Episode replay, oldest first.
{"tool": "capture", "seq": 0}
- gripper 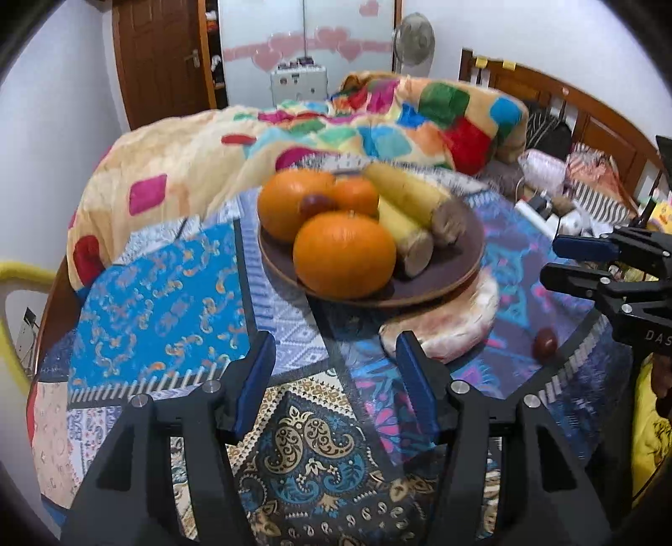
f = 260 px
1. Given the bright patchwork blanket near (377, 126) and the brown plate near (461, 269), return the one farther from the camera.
the bright patchwork blanket
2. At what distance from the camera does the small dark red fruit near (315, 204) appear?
165 mm
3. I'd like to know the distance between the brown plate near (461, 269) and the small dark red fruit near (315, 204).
112 mm
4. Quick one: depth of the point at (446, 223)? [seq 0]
173 mm
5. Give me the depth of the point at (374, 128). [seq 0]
554 mm
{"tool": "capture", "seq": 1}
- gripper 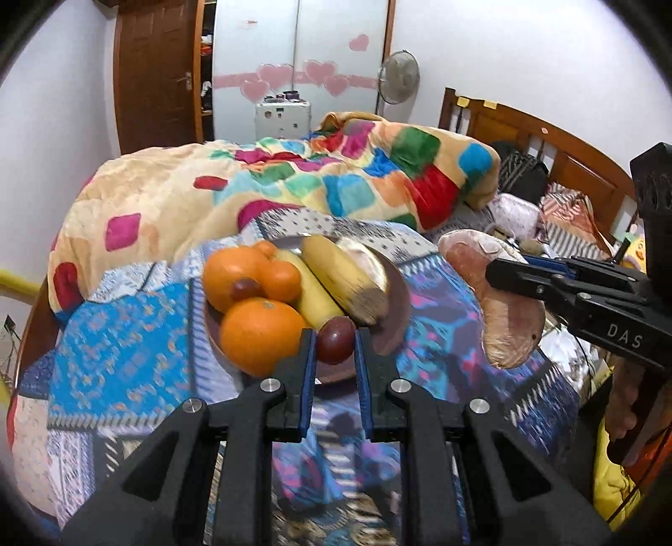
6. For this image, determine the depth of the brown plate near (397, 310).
227 mm
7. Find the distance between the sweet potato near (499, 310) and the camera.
136 mm
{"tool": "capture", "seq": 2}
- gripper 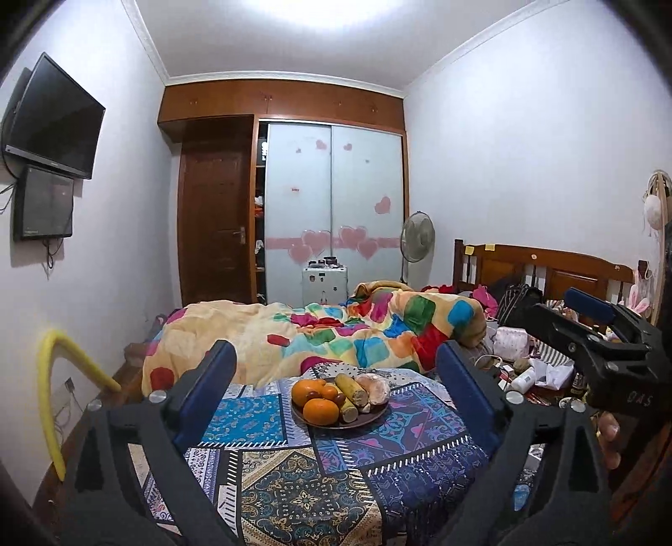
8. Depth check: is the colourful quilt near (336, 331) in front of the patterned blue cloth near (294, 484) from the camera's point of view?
no
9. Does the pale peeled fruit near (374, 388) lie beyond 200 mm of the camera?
yes
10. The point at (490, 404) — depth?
72 mm
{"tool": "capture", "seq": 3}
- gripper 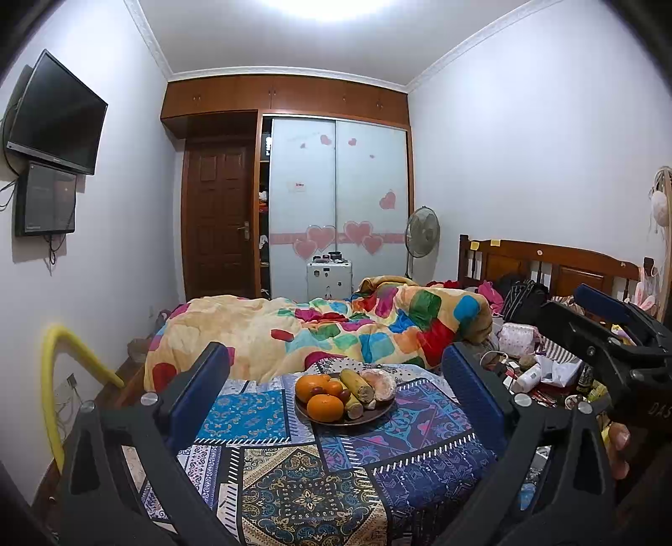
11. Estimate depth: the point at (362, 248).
2467 mm
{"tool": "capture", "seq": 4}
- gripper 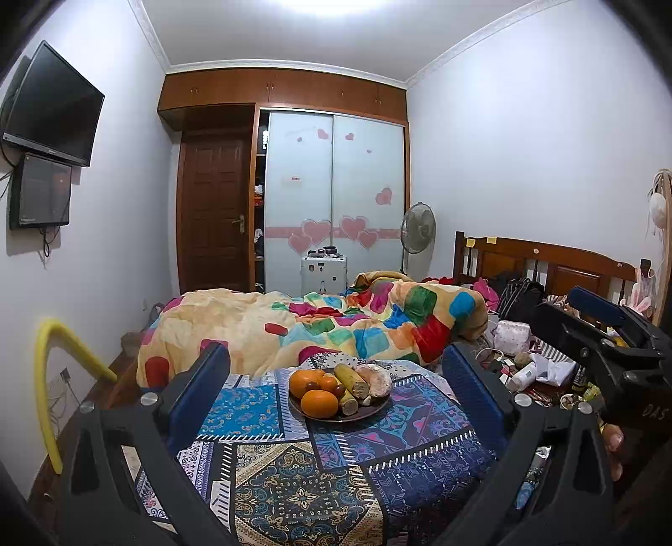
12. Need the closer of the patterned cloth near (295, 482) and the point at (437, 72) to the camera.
the patterned cloth near (295, 482)
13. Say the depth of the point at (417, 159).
2307 mm
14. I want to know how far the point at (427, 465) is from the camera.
272 mm
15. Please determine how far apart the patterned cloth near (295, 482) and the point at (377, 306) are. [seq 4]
955 mm
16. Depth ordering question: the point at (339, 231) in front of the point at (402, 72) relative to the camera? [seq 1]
yes
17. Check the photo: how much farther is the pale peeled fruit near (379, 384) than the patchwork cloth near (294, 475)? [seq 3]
179 mm
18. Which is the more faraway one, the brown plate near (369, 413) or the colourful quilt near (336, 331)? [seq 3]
the colourful quilt
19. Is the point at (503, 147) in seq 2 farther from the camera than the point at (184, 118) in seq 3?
no
